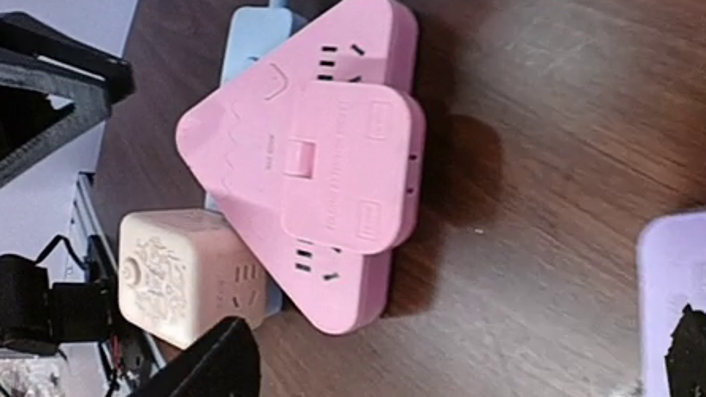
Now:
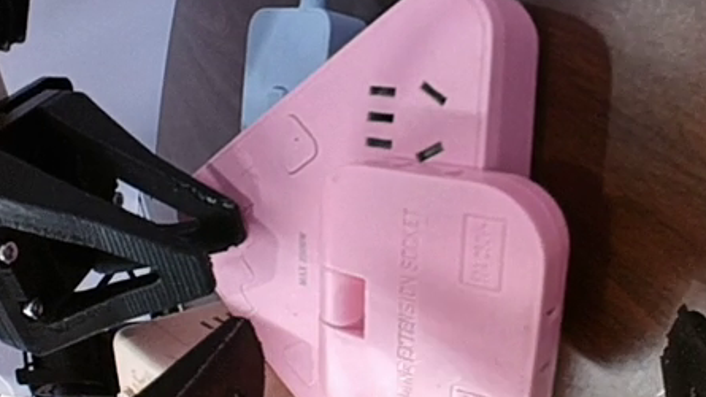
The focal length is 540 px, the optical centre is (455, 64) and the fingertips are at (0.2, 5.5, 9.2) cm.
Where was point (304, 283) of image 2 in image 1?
[269, 168]
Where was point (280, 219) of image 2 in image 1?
[255, 130]
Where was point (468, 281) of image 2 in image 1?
[371, 137]
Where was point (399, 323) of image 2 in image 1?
[332, 165]
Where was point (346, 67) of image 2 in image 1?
[307, 36]
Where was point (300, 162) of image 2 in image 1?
[274, 92]
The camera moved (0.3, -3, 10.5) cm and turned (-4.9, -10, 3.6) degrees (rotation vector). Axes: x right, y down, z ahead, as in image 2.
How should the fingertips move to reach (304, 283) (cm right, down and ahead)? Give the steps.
In image 1: (269, 168)
Lens distortion: large, but it has little effect on this depth
With the camera's turn undone = (269, 168) rotated by (4.9, 10, -3.6) degrees = (376, 125)
Disparity in y = 125 - 283 = -158 px
Pixels from centre = 125 - 64 = 61 px
Depth = (focal length × move down - pixels from centre × move ahead) / disparity = (540 × (-3) - 61 × 10.5) / (-158) = (-1620 - 640.5) / (-158) = -2260.5 / (-158) = 14.3 cm
Right of the camera ≈ -4.4 cm
Down from the camera ≈ 6.3 cm
From the fingertips = (right, down, depth) - fingertips = (-4.4, 6.3, 14.3) - (0.2, 5.5, 9.2) = (-4.6, 0.8, 5.1) cm
Between the fingers? no
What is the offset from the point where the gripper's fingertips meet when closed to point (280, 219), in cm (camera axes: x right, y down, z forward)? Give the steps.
In image 1: (255, 130)
Lens distortion: large, but it has little effect on this depth
With the camera's turn undone = (255, 130) rotated by (4.9, 10, -3.6) degrees = (360, 90)
Disparity in y = 90 - 219 = -129 px
Pixels from centre = 90 - 64 = 26 px
Depth = (focal length × move down - pixels from centre × move ahead) / disparity = (540 × (-3) - 26 × 10.5) / (-129) = (-1620 - 273) / (-129) = -1893 / (-129) = 14.7 cm
Right of the camera ≈ -5.1 cm
Down from the camera ≈ 4.5 cm
From the fingertips = (right, down, depth) - fingertips = (-5.1, 4.5, 14.7) - (0.2, 5.5, 9.2) = (-5.3, -1.0, 5.5) cm
Between the fingers? no
